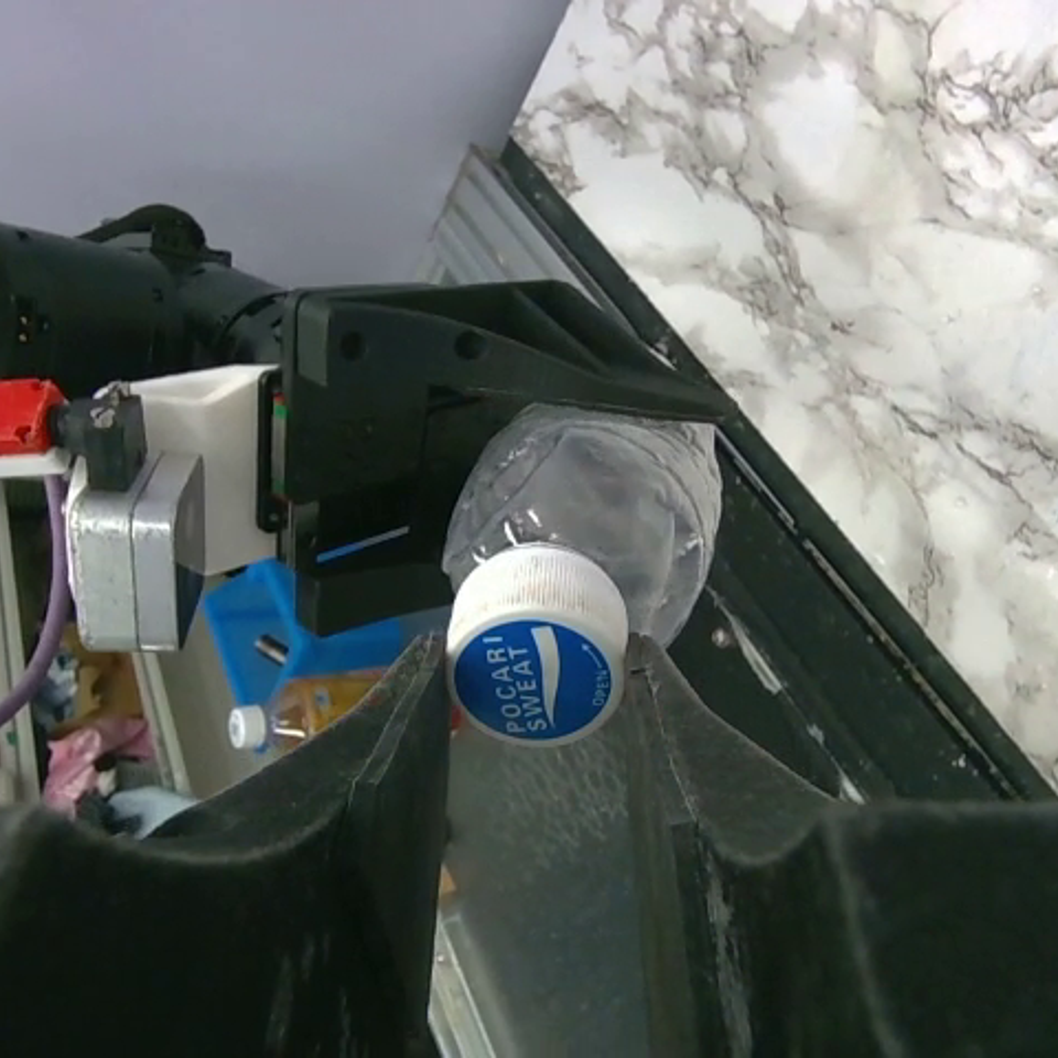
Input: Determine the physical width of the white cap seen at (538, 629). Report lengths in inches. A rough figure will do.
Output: That'd be about 1in.
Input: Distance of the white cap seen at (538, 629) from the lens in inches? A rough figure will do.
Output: Roughly 5in from the viewpoint.
